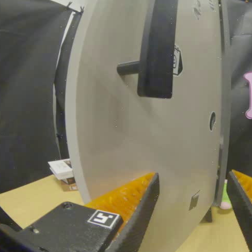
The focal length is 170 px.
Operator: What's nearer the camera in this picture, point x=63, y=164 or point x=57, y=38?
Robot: point x=63, y=164
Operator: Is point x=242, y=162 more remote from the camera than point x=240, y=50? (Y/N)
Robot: Y
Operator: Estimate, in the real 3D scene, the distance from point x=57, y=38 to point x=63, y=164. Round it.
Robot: 102 cm
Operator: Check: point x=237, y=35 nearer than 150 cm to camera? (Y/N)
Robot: Y
